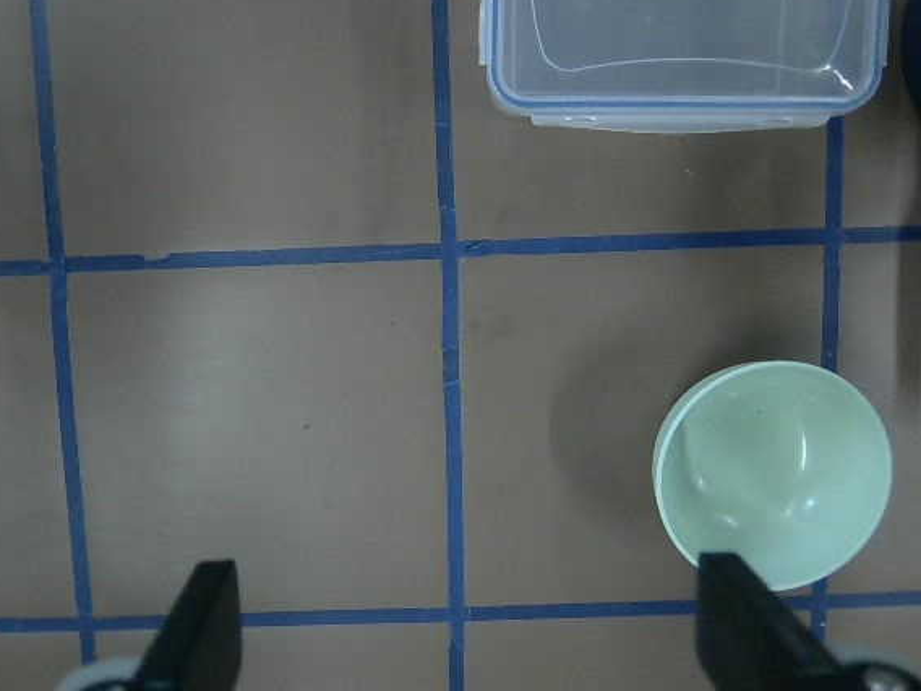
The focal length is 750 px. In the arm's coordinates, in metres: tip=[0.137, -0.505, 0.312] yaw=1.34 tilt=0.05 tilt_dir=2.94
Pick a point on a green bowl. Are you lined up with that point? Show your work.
Green bowl: pixel (772, 467)
Spot straight below the gripper: (431, 371)
Error right in the image ≈ 0.215 m
Error up in the image ≈ -0.066 m
Image right, in the arm's axes = (cos(yaw), sin(yaw)) = (cos(1.34), sin(1.34)) = (0.229, 0.973)
Image up, in the arm's axes = (-sin(yaw), cos(yaw)) = (-0.973, 0.229)
Move = error right × image right + error up × image up = 0.215 × (0.229, 0.973) + (-0.066) × (-0.973, 0.229) = (0.113, 0.194) m
New position = tip + move = (0.137, -0.505) + (0.113, 0.194) = (0.250, -0.311) m
Distance to move = √(0.113² + 0.194²) = 0.225 m
Lined up (within 0.02 m)? 0.225 ≥ 0.02, so no
